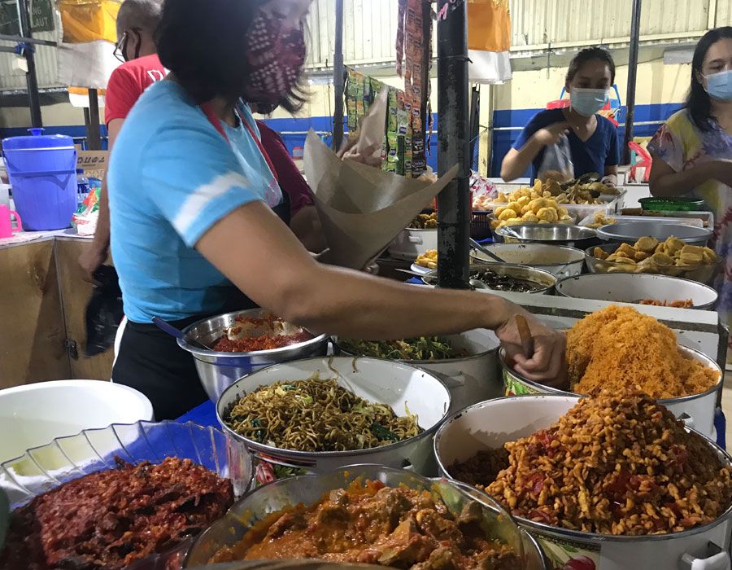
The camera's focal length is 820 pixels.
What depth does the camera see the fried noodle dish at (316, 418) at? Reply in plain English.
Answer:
Close to 1.13 m.
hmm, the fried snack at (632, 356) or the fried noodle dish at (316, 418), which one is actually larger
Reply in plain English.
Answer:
It's the fried noodle dish.
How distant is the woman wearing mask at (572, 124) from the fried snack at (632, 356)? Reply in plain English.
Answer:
Estimated: 2.23 m.
